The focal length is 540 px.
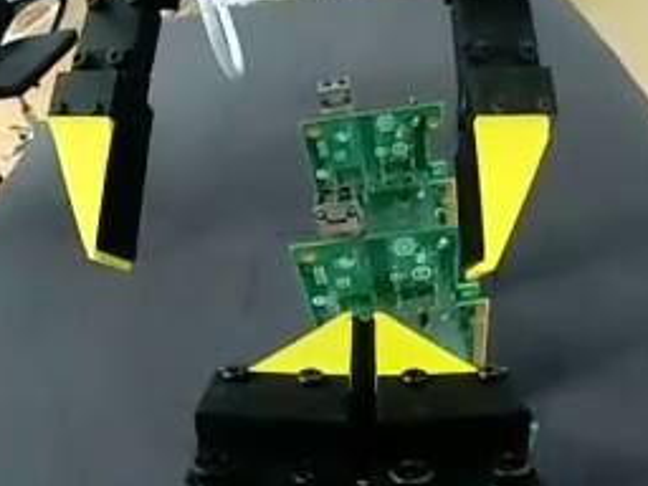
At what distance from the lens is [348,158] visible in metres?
0.24

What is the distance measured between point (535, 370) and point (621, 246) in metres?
0.11

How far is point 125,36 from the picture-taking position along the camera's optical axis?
137 mm

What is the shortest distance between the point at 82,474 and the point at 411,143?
0.28m

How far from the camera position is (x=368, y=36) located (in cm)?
60.5

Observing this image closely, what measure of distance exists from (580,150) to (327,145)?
10.20 inches

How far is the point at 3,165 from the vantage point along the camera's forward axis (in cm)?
204.5

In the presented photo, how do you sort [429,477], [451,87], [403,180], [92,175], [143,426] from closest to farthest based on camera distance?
[429,477]
[92,175]
[403,180]
[143,426]
[451,87]

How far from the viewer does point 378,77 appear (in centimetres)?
53.6

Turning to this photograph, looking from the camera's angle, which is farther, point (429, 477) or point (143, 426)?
point (143, 426)

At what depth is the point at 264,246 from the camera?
0.40 m

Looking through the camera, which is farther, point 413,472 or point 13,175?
point 13,175

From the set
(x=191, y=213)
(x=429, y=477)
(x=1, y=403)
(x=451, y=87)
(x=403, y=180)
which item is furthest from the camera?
(x=451, y=87)

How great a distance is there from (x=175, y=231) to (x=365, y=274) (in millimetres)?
271

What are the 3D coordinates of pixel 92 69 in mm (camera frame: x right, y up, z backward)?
(-66, 45, -134)

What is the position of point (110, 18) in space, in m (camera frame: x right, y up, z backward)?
(-0.065, 0.062, -0.139)

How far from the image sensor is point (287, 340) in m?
0.34

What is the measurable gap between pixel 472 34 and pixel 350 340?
82 millimetres

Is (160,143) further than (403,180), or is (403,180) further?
(160,143)

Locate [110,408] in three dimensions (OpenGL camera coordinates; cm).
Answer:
(-13.8, -11.2, -31.8)

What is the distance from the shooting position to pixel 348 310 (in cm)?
20.5

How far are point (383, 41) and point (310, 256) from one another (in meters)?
0.47

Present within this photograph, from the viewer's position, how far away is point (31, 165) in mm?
555
